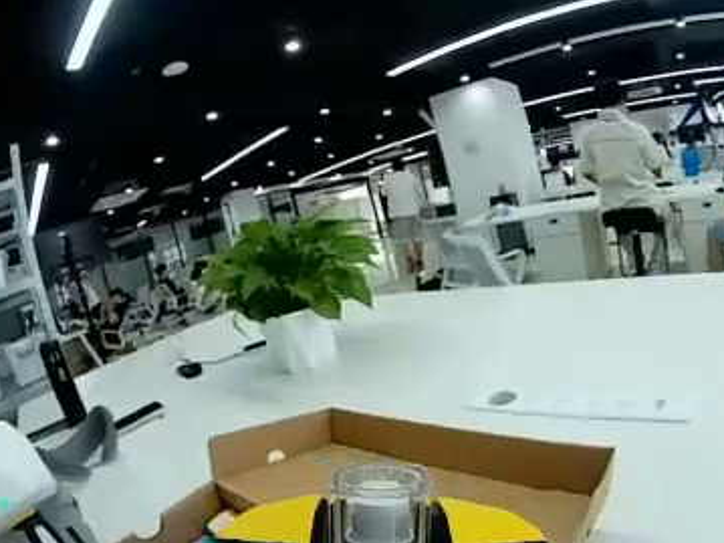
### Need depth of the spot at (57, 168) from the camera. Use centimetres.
408 cm

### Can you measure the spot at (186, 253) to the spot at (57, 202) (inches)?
78 in

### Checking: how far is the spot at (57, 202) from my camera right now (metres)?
4.43 m

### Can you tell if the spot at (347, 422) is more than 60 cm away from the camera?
no

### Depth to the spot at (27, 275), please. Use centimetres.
184 cm

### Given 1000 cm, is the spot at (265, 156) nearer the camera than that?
yes

